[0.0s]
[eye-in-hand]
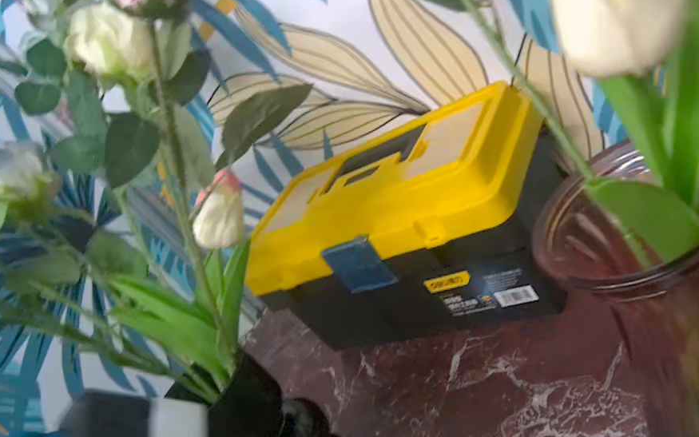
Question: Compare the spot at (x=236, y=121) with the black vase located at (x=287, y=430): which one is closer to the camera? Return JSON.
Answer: {"estimate": "spot at (x=236, y=121)"}

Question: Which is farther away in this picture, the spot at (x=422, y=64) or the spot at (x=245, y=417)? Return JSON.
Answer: {"estimate": "spot at (x=422, y=64)"}

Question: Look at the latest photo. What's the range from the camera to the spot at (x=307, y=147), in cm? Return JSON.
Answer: {"estimate_cm": 75.0}

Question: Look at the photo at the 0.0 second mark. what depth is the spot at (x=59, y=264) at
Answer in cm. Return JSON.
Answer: {"estimate_cm": 50.0}

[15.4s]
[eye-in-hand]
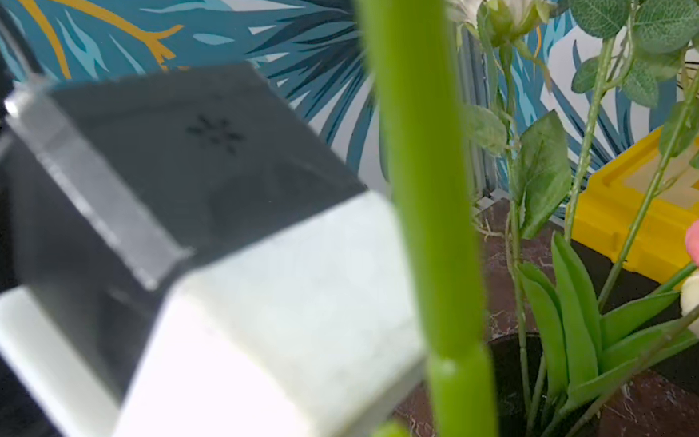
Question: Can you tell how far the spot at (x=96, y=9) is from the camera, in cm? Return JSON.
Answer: {"estimate_cm": 56.3}

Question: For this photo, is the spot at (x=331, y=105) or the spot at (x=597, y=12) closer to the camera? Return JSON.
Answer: {"estimate": "spot at (x=597, y=12)"}

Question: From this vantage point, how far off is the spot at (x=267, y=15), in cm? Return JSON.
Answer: {"estimate_cm": 63.8}

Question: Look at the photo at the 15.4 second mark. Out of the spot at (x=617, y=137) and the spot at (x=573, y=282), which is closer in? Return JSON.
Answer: {"estimate": "spot at (x=573, y=282)"}

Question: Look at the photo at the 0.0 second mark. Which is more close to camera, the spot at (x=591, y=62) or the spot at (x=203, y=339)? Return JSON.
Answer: {"estimate": "spot at (x=591, y=62)"}

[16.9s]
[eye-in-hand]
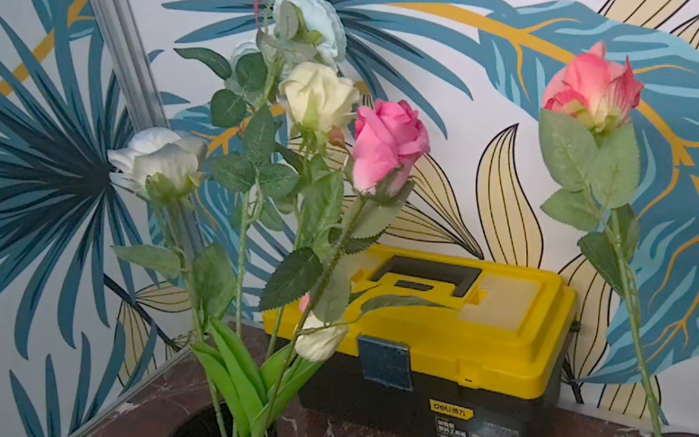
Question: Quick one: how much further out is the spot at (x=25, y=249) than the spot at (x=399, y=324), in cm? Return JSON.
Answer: {"estimate_cm": 22.9}

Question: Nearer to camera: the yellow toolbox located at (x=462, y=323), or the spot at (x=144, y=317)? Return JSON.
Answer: {"estimate": "yellow toolbox located at (x=462, y=323)"}

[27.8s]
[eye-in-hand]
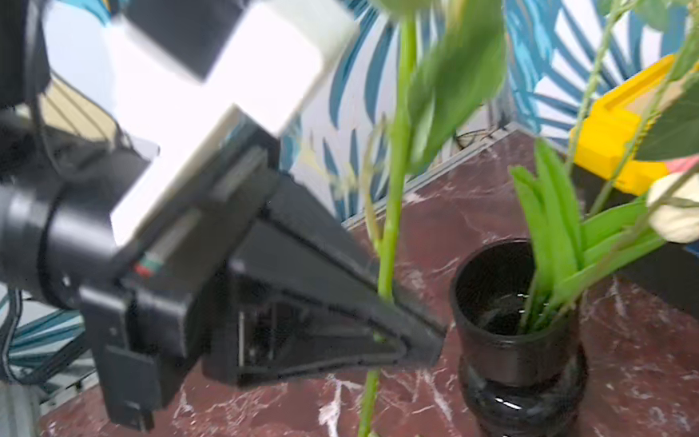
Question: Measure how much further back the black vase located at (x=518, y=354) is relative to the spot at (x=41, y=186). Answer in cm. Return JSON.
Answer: {"estimate_cm": 12.7}

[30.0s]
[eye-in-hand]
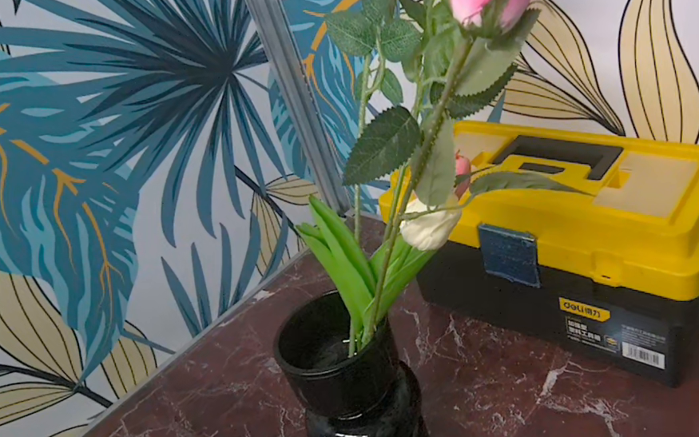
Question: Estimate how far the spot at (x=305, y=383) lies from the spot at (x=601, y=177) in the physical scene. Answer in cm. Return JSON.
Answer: {"estimate_cm": 32.4}

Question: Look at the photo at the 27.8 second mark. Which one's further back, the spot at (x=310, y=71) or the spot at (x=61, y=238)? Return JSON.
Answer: {"estimate": "spot at (x=61, y=238)"}

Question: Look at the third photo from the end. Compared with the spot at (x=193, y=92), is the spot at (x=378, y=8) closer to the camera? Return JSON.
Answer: {"estimate": true}

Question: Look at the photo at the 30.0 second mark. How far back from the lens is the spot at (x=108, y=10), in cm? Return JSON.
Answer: {"estimate_cm": 75.2}

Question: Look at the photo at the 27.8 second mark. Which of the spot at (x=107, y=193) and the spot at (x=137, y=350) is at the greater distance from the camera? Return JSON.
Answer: {"estimate": "spot at (x=107, y=193)"}

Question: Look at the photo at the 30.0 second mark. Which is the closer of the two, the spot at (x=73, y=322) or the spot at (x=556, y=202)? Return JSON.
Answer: {"estimate": "spot at (x=556, y=202)"}

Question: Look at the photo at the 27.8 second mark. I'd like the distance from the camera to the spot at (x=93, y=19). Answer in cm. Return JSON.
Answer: {"estimate_cm": 61.2}

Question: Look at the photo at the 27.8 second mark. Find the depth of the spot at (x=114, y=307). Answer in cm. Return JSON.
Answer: {"estimate_cm": 16.5}

